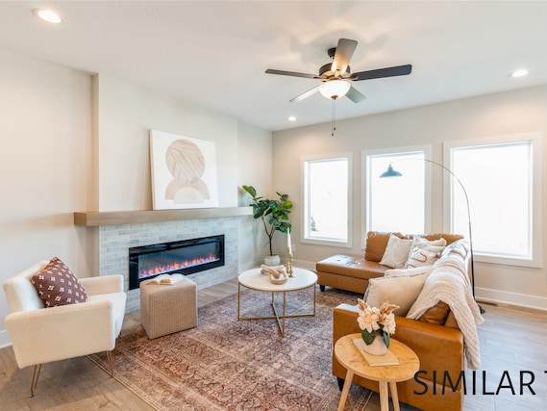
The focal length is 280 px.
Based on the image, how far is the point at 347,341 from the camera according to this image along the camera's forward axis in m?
1.79

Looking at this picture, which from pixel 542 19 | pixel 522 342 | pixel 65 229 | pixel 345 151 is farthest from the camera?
pixel 345 151

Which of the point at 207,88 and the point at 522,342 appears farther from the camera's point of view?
the point at 207,88

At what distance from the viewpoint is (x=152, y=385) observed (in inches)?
85.8

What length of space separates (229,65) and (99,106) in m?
1.62

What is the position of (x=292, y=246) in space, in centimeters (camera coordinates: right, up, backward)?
(40, -84, -561)

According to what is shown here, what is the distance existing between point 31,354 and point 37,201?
1.70 meters

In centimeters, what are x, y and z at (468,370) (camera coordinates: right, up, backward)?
(166, -140, -230)

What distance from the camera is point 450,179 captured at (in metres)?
4.09

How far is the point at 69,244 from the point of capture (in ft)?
10.7

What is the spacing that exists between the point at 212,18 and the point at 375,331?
2.58m

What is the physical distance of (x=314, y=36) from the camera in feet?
8.04

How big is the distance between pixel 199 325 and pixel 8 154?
261 centimetres

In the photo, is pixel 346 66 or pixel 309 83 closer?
pixel 346 66

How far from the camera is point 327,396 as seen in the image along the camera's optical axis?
78.9 inches

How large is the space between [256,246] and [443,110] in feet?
13.4

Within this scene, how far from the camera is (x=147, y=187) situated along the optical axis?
3826 mm

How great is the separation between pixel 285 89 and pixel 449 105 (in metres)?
2.51

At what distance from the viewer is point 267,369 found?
235cm

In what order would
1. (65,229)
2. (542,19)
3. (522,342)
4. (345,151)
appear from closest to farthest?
(542,19) < (522,342) < (65,229) < (345,151)

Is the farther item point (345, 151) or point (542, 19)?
point (345, 151)

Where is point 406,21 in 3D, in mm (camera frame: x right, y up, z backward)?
(1087, 1499, -2228)

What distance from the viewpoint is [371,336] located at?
159 cm
